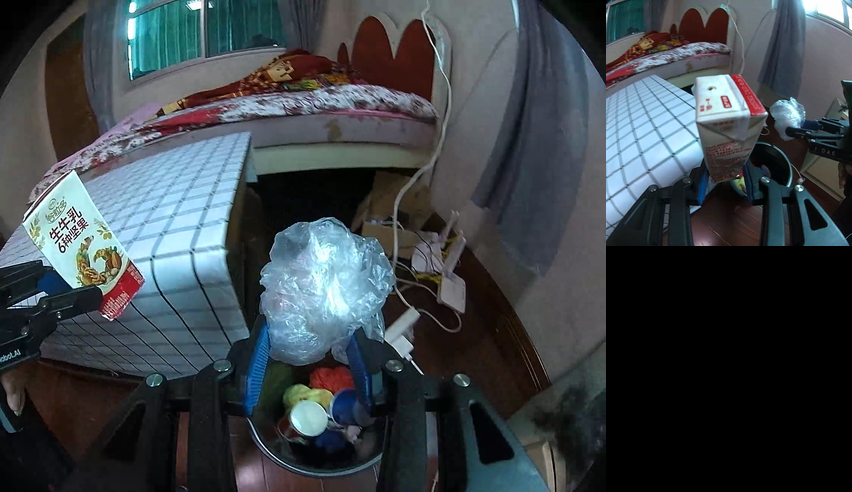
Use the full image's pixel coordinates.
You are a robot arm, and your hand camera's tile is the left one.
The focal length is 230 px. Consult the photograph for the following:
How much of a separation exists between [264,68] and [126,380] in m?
2.00

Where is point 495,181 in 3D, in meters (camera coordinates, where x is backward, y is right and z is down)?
(-0.413, 0.477, -0.198)

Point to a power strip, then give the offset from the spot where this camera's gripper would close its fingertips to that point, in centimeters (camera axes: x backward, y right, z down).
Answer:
(447, 280), offset (-52.4, 45.9, 2.9)

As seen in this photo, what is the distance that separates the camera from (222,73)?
142.2 centimetres

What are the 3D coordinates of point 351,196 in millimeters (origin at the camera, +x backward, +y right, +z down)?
(-1055, 222, -301)

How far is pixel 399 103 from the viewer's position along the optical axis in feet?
2.07

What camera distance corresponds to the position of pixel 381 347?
3.49 inches

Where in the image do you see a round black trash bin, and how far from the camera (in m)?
[321, 450], 0.341 m

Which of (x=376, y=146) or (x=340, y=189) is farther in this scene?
(x=340, y=189)

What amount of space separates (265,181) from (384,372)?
952 mm

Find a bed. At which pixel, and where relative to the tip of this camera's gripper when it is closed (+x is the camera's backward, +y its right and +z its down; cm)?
(303,110), offset (-48.3, -0.8, -50.2)

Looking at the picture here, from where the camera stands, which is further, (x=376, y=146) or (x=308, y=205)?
(x=308, y=205)

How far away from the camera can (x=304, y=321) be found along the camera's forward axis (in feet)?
0.34

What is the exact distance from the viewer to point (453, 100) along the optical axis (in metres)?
0.58

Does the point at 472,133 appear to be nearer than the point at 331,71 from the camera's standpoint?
Yes

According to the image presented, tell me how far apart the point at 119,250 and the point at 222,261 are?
0.09m

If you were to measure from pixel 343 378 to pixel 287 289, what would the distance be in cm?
37.5

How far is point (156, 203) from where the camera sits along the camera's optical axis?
279 millimetres

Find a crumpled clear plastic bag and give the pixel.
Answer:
(325, 286)

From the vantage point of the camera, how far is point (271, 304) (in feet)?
0.36

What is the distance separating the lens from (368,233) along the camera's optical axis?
0.78 m
